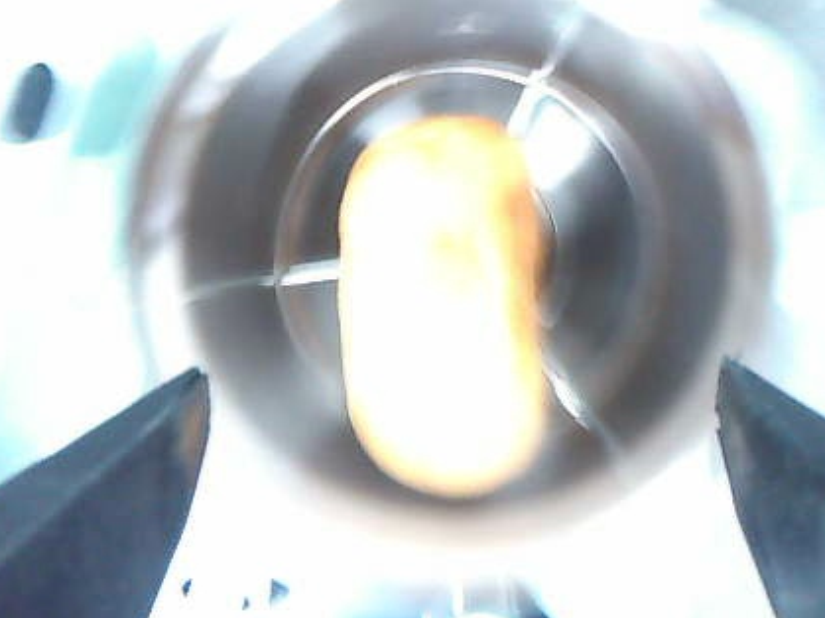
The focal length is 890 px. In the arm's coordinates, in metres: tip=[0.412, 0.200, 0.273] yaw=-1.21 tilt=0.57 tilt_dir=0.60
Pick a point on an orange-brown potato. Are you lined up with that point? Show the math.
Orange-brown potato: pixel (438, 300)
Where the gripper would land: (521, 372)
Error right in the picture ~ -0.019 m
Error up in the picture ~ 0.017 m
Picture right, in the arm's axes = (cos(yaw), sin(yaw)) = (cos(-1.21), sin(-1.21)) = (0.353, -0.936)
Picture up, in the arm's axes = (-sin(yaw), cos(yaw)) = (0.936, 0.353)
Move = error right * picture right + error up * picture up = -0.019 * (0.353, -0.936) + 0.017 * (0.936, 0.353) = (0.009, 0.024) m
New position = tip + move = (0.412, 0.200) + (0.009, 0.024) = (0.421, 0.224) m
Length of the move = sqrt(0.009**2 + 0.024**2) = 0.026 m
Lined up (within 0.02 m)? 0.026 >= 0.02, so no
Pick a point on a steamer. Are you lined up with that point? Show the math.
Steamer: pixel (209, 245)
Where the gripper would land: (521, 372)
Error right in the picture ~ -0.083 m
Error up in the picture ~ 0.031 m
Picture right, in the arm's axes = (cos(yaw), sin(yaw)) = (cos(-1.21), sin(-1.21)) = (0.353, -0.936)
Picture up, in the arm's axes = (-sin(yaw), cos(yaw)) = (0.936, 0.353)
Move = error right * picture right + error up * picture up = -0.083 * (0.353, -0.936) + 0.031 * (0.936, 0.353) = (0.000, 0.089) m
New position = tip + move = (0.412, 0.200) + (0.000, 0.089) = (0.412, 0.289) m
Length of the move = sqrt(0.000**2 + 0.089**2) = 0.089 m
Lined up (within 0.02 m)? 0.089 >= 0.02, so no
